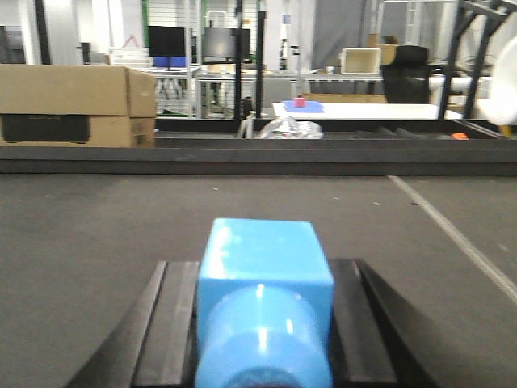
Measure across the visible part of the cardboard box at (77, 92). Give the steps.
True span: about 12.7 cm
Edge pixels: (77, 114), (78, 65)
Span in the image = sqrt((78 - 77)^2 + (114 - 65)^2) = 49 px
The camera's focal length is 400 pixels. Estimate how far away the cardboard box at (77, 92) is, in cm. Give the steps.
Distance from the camera = focal length * true span / span in the image = 400 * 12.7 / 49 = 103.7 cm
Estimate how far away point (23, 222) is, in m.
0.827
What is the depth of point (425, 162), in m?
1.108
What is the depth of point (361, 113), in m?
2.349
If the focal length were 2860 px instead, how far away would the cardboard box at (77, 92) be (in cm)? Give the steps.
Distance from the camera = focal length * true span / span in the image = 2860 * 12.7 / 49 = 741.3 cm
